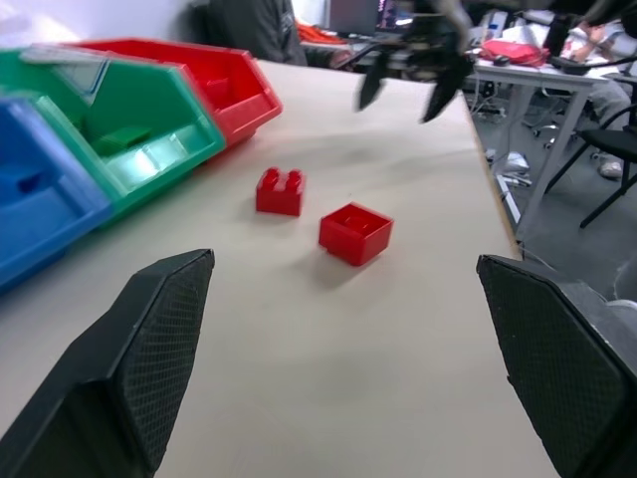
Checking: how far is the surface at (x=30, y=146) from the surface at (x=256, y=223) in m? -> 0.125
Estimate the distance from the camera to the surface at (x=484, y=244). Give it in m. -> 0.255
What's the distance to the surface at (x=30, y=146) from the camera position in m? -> 0.182
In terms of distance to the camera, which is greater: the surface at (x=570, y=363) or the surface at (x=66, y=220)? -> surface at (x=66, y=220)
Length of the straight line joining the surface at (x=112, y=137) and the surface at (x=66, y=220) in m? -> 0.095
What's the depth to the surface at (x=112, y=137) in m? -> 0.255
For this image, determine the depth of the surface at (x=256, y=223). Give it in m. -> 0.256
